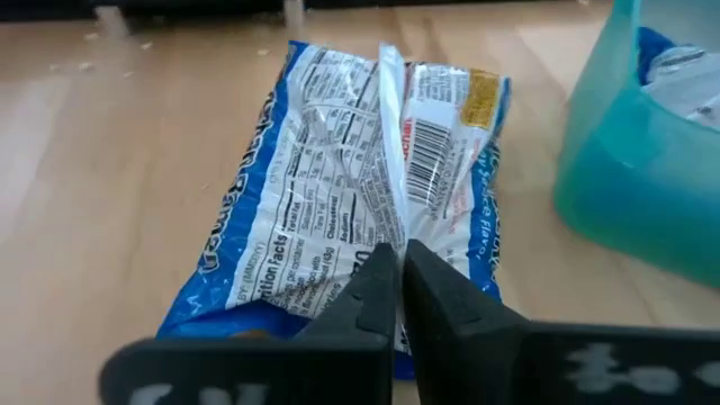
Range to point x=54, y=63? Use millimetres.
192 millimeters.
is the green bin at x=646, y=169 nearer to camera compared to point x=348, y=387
Nope.
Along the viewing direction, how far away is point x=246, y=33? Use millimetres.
219 millimeters.
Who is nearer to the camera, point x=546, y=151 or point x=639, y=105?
Point x=639, y=105.
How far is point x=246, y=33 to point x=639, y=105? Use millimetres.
202 millimeters.
